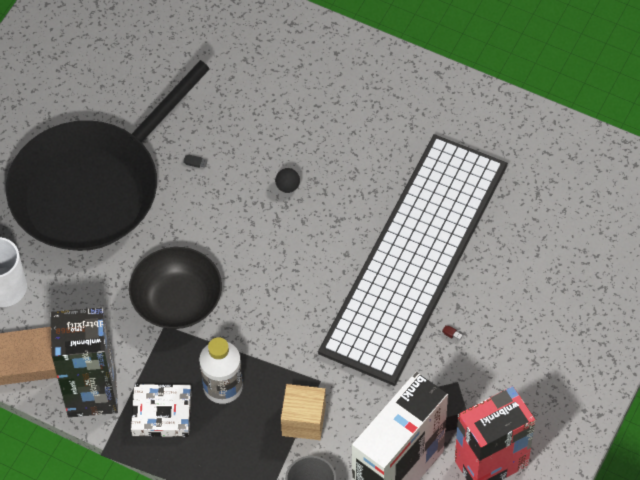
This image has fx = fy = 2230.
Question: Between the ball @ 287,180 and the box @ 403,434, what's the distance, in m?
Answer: 0.57 m.

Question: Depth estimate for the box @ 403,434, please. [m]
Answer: 3.13 m.

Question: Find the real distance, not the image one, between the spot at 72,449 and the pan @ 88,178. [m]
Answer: 0.69 m.

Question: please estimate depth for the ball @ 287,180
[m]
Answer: 3.53 m.

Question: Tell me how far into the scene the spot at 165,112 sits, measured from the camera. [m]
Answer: 3.58 m.

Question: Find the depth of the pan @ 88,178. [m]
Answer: 3.57 m.

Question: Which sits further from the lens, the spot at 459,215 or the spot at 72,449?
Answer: The spot at 72,449.

